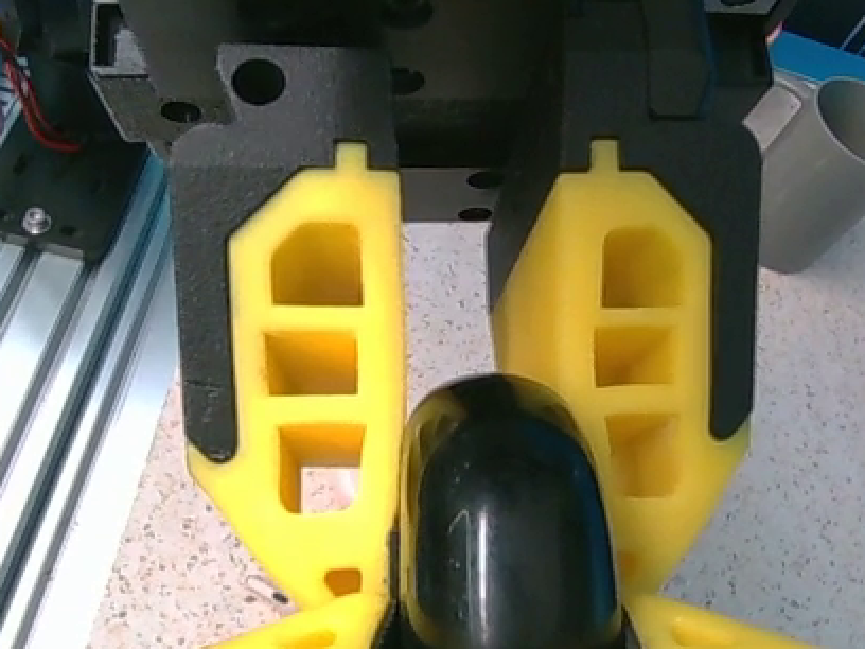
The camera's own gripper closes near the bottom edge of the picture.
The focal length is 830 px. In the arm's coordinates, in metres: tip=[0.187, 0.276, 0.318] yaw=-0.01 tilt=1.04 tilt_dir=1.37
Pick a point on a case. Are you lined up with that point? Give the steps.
Case: at (507, 594)
Going straight down, the gripper lands at: (500, 635)
Error right in the picture ≈ -0.005 m
Error up in the picture ≈ -0.001 m
Picture right, in the arm's axes = (cos(yaw), sin(yaw)) = (cos(-0.01), sin(-0.01)) = (1.000, -0.010)
Picture up, in the arm's axes = (-sin(yaw), cos(yaw)) = (0.010, 1.000)
Move = error right × picture right + error up × picture up = -0.005 × (1.000, -0.010) + (-0.001) × (0.010, 1.000) = (-0.005, -0.001) m
Goal = tip + move = (0.187, 0.276) + (-0.005, -0.001) = (0.182, 0.275) m
Distance to move = √((-0.005)² + (-0.001)²) = 0.005 m
Lined up (within 0.02 m)? 0.005 < 0.02, so yes
